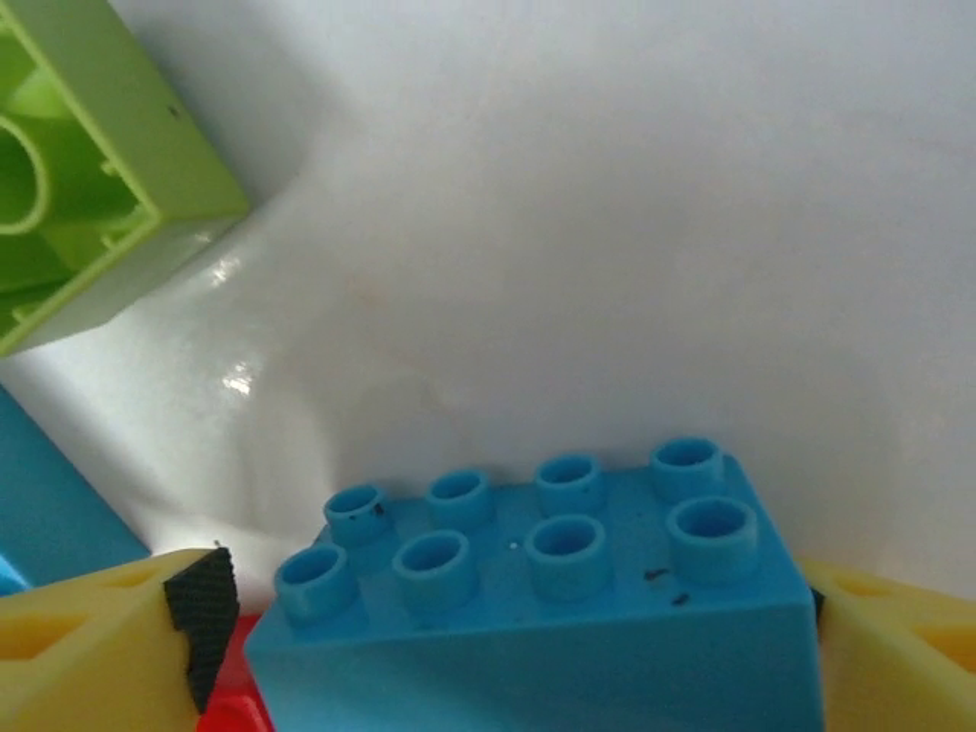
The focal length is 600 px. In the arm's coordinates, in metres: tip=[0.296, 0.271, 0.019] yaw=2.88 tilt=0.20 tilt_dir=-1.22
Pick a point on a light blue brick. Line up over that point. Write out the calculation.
Light blue brick: pixel (534, 612)
Where the gripper would land: (493, 580)
Error right in the picture ≈ 0.007 m
Error up in the picture ≈ 0.015 m (measured parallel to the ground, though from here the point appears below the landing spot)
Picture right, in the arm's axes = (cos(yaw), sin(yaw)) = (cos(2.88), sin(2.88)) = (-0.966, 0.259)
Picture up, in the arm's axes = (-sin(yaw), cos(yaw)) = (-0.259, -0.966)
Move = error right · picture right + error up · picture up = 0.007 · (-0.966, 0.259) + 0.015 · (-0.259, -0.966) = (-0.011, -0.013) m
Goal = tip + move = (0.296, 0.271) + (-0.011, -0.013) = (0.285, 0.258) m
Length of the move = √((-0.011)² + (-0.013)²) = 0.017 m
Lined up before moving (within 0.02 m)? 0.017 < 0.02, so yes
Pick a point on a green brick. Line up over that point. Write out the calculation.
Green brick: pixel (92, 200)
Where the gripper would land: (493, 580)
Error right in the picture ≈ -0.047 m
Error up in the picture ≈ 0.058 m
Picture right, in the arm's axes = (cos(yaw), sin(yaw)) = (cos(2.88), sin(2.88)) = (-0.966, 0.259)
Picture up, in the arm's axes = (-sin(yaw), cos(yaw)) = (-0.259, -0.966)
Move = error right · picture right + error up · picture up = -0.047 · (-0.966, 0.259) + 0.058 · (-0.259, -0.966) = (0.030, -0.068) m
Goal = tip + move = (0.296, 0.271) + (0.030, -0.068) = (0.326, 0.203) m
Length of the move = √(0.030² + (-0.068)²) = 0.074 m
Lined up before moving (within 0.02 m)? 0.074 ≥ 0.02, so no
